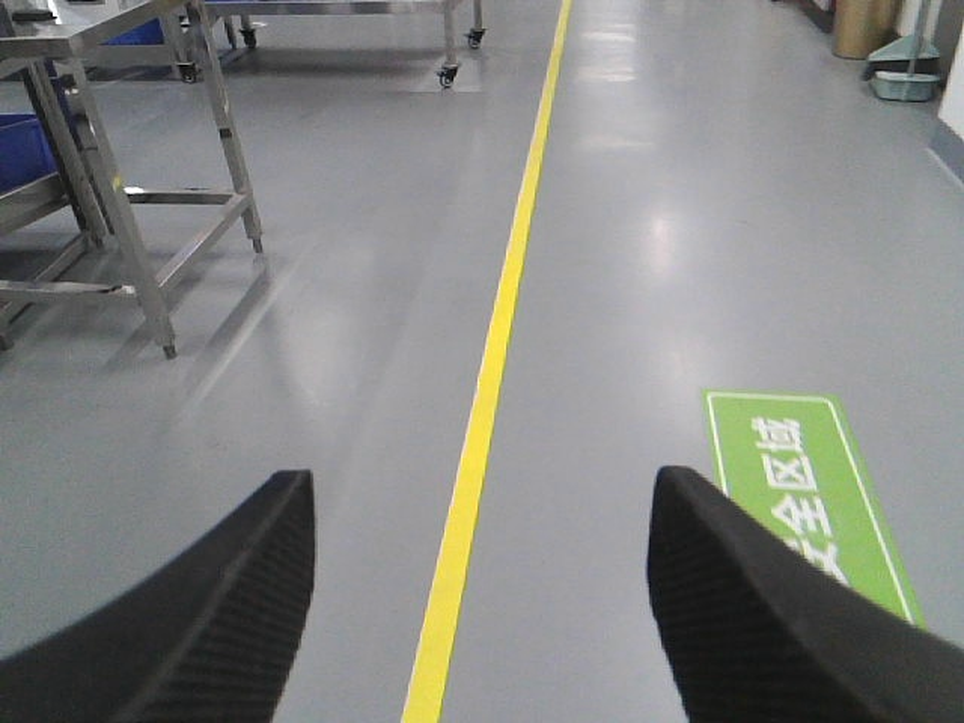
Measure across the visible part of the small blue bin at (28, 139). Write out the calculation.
True size ~ 19.9 cm
Opposite edges: (28, 115), (28, 183)
Apparent size = 183 - 115 = 68 px
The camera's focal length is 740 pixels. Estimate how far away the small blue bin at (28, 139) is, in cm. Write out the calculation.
Depth = focal length * true size / apparent size = 740 * 19.9 / 68 = 216.6 cm
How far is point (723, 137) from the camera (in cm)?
304.3
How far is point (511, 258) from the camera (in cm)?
228.6
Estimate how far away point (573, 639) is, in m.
1.217
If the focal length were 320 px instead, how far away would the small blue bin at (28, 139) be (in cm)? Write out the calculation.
Depth = focal length * true size / apparent size = 320 * 19.9 / 68 = 93.6 cm
